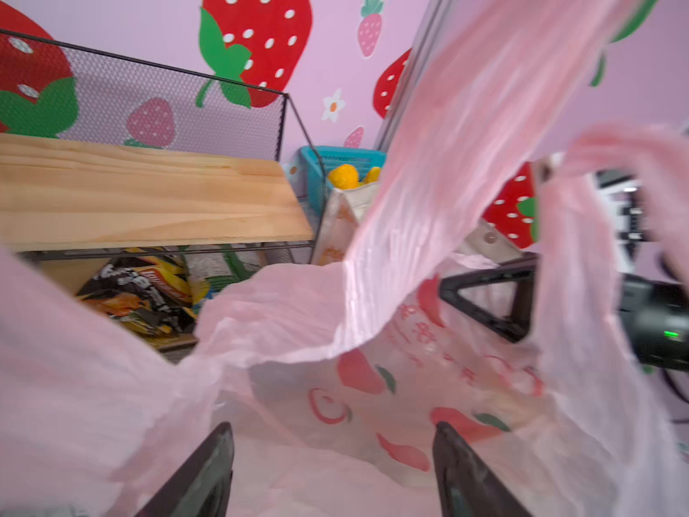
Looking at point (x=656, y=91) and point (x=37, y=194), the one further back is point (x=656, y=91).
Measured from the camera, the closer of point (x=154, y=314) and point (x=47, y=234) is point (x=47, y=234).
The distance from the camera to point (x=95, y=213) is 24.6 centimeters.
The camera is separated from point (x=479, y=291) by 22.8 centimeters.
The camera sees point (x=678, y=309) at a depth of 18.7 centimeters.
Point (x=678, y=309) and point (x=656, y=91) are 45.5 centimeters apart.
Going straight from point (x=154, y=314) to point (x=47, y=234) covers 10.3 centimeters.
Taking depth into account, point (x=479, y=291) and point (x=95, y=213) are 32.9 centimeters apart.
